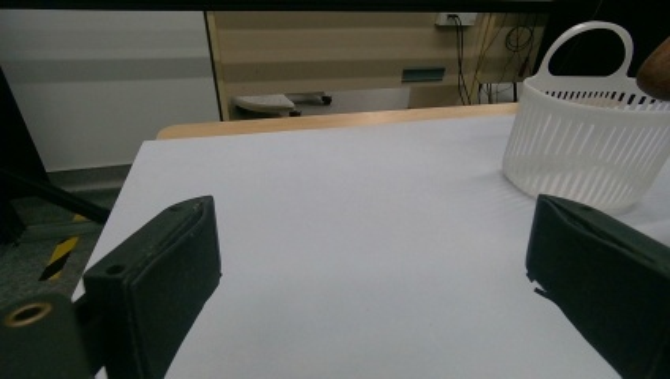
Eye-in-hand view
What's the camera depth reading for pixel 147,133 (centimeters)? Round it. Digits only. 132
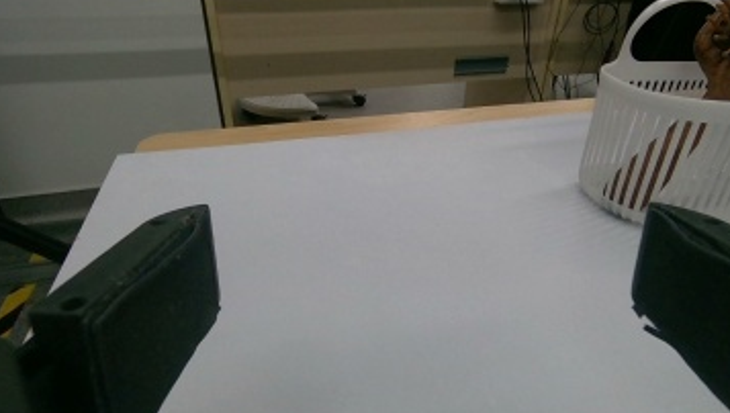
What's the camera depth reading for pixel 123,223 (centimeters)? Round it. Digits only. 30
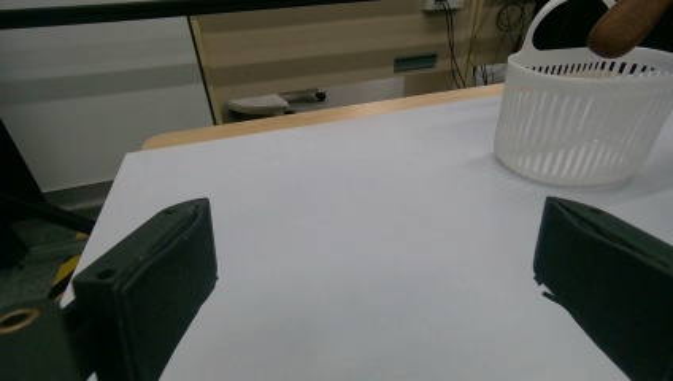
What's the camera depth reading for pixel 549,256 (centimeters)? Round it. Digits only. 9
